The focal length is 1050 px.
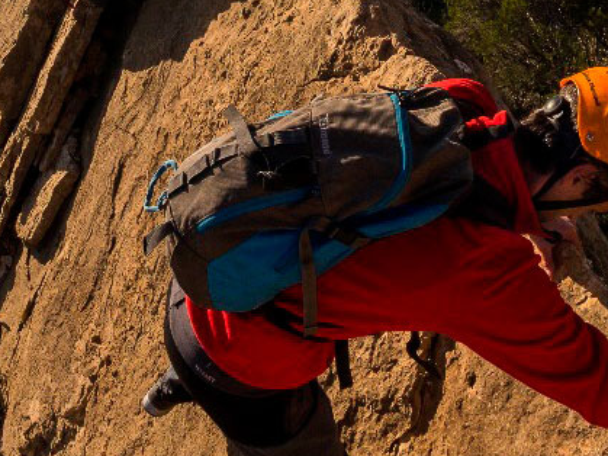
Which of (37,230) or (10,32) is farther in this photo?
(10,32)

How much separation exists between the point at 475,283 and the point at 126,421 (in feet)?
9.01

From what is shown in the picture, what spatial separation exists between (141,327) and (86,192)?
1.29 meters

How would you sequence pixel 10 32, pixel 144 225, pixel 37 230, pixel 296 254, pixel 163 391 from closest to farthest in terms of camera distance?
pixel 296 254, pixel 163 391, pixel 144 225, pixel 37 230, pixel 10 32

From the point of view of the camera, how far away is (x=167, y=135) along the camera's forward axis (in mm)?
5235

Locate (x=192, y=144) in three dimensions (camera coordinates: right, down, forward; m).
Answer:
(-0.53, -0.39, 5.00)

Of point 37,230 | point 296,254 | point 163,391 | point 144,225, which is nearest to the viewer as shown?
point 296,254

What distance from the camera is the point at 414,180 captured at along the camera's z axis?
95.4 inches

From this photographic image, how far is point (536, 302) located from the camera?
2336mm

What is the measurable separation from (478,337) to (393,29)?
2142mm

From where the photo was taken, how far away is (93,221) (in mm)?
5548

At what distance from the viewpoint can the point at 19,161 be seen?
6.43m

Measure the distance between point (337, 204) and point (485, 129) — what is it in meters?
0.49

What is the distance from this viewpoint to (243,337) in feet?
9.55

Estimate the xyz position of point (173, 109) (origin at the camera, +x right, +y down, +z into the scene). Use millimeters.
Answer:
(-658, -592, 5324)

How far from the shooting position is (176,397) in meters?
3.73

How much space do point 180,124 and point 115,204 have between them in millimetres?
587

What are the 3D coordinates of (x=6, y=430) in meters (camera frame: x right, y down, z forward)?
(-1.63, 1.12, 5.71)

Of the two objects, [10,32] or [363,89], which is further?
[10,32]

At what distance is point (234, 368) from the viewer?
9.77 ft

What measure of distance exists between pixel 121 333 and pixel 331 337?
2.39 meters

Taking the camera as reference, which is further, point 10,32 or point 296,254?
point 10,32

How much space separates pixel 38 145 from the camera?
6.45 meters
